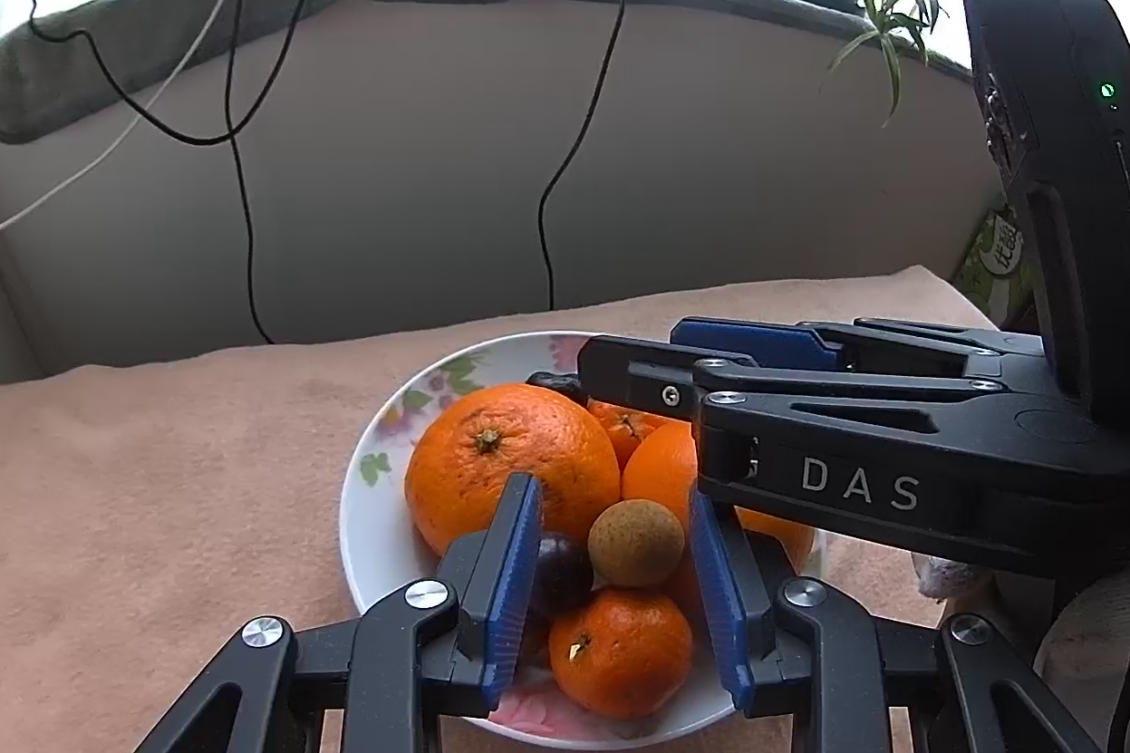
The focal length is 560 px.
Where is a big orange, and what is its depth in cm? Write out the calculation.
Pixel: (497, 431)
Endpoints: (405, 475), (615, 457)
Apparent size = sqrt((615 - 405)^2 + (475 - 457)^2) = 211 px
True size ≈ 7.0 cm
Distance from the camera = focal length * true size / apparent size = 560 * 7.0 / 211 = 18.6 cm
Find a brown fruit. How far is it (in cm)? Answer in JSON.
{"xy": [633, 542], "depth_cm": 14.1}
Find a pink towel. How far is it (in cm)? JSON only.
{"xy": [155, 468], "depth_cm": 18.5}
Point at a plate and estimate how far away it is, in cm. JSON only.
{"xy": [381, 550], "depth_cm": 16.8}
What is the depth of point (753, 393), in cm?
9.8
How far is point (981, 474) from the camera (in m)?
0.07
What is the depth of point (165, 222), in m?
0.30
